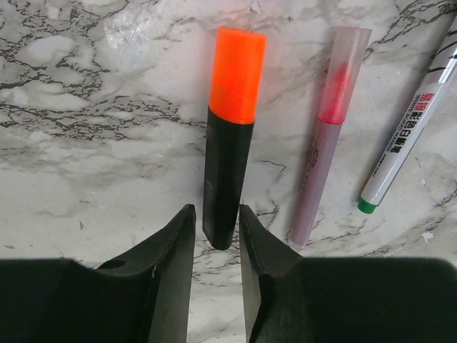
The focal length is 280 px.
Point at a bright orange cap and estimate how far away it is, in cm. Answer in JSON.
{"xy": [240, 49], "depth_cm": 10.5}
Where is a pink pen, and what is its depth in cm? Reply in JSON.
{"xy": [351, 39], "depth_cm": 11.2}
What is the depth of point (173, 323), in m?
0.09
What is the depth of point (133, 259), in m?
0.08
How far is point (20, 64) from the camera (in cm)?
12.5
